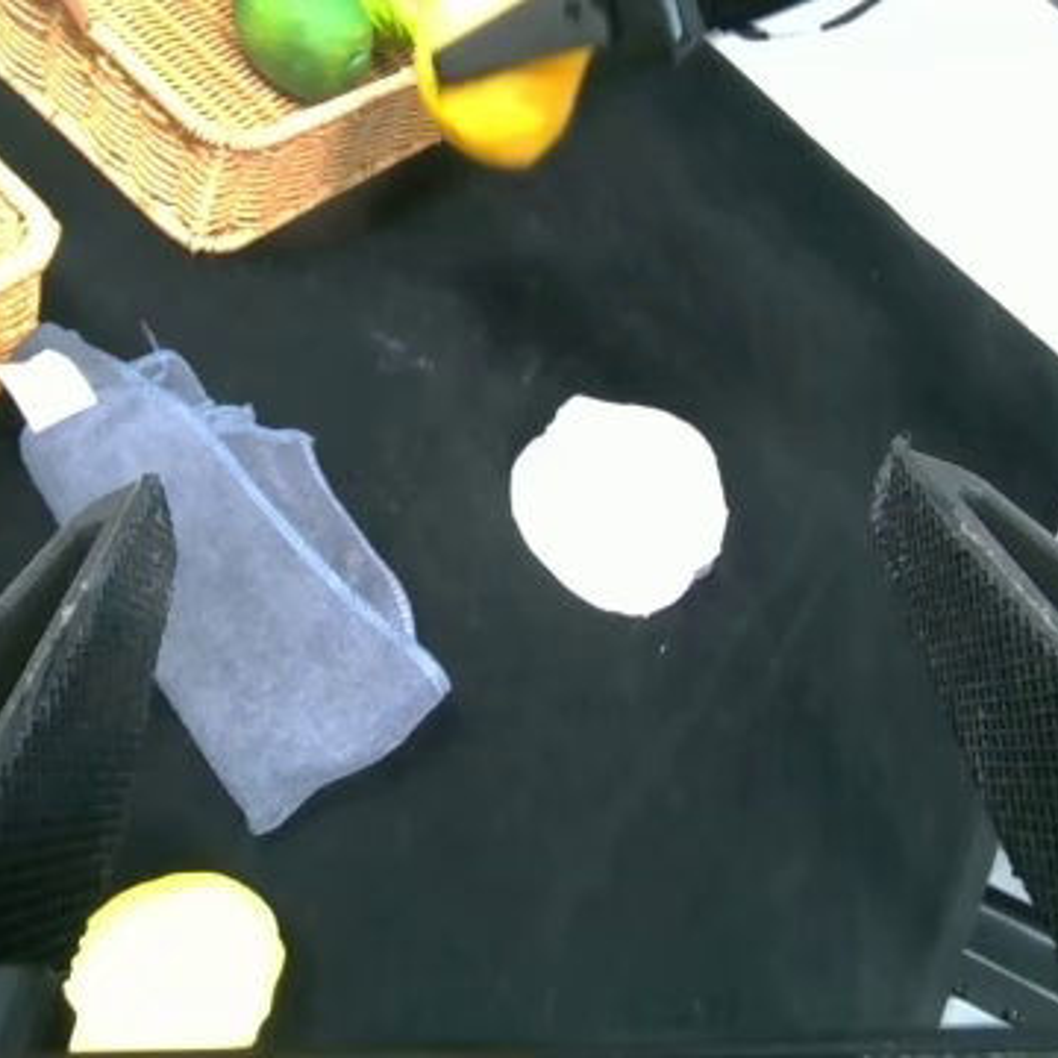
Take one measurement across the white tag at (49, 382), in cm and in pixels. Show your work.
True span: about 2.5 cm
Endpoints: (14, 400), (78, 368)
Span in pixels = sqrt((78 - 14)^2 + (400 - 368)^2) = 72 px
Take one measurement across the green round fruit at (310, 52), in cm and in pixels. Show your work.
True span: about 6.6 cm
Endpoints: (245, 52), (371, 52)
Span in pixels = 371 - 245 = 126 px
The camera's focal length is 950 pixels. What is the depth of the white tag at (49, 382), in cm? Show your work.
Depth = focal length * true span / span in pixels = 950 * 2.5 / 72 = 33.0 cm
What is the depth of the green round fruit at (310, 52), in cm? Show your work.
Depth = focal length * true span / span in pixels = 950 * 6.6 / 126 = 49.8 cm
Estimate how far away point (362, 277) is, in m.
0.490
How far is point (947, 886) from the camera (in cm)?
43.7
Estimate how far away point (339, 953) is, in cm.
31.8
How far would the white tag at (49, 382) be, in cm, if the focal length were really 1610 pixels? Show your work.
Depth = focal length * true span / span in pixels = 1610 * 2.5 / 72 = 55.9 cm
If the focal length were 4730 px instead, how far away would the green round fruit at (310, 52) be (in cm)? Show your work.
Depth = focal length * true span / span in pixels = 4730 * 6.6 / 126 = 247.8 cm
